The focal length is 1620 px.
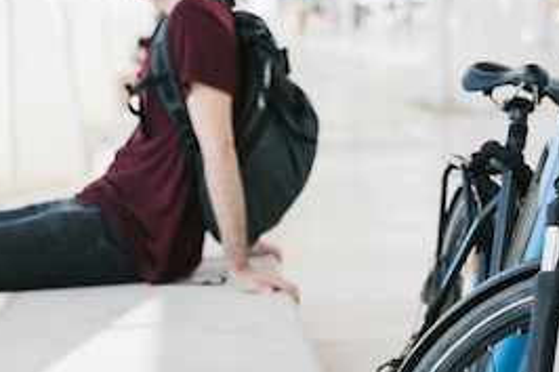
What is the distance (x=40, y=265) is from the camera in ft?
13.8

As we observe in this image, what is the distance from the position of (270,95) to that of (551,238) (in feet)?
5.23

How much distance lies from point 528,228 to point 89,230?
1394 mm

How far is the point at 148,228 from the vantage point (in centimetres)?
423

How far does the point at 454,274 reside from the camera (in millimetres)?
3678

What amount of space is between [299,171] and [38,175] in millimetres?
10166

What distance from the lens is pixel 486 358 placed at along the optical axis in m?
3.02

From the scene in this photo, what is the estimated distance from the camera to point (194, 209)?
426 centimetres

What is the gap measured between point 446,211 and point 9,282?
1.16 metres

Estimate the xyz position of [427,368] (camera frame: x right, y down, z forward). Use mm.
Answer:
(270, 332, 2971)

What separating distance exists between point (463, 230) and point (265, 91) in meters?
0.62

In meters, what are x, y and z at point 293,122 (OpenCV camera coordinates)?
(0.04, -0.17, 4.26)

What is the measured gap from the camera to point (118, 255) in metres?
4.25

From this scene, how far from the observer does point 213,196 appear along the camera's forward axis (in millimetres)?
4098

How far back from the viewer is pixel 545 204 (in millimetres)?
2973

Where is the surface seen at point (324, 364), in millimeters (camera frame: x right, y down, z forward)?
(163, 646, 5899)

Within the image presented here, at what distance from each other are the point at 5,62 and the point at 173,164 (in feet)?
35.2

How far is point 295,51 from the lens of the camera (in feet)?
135
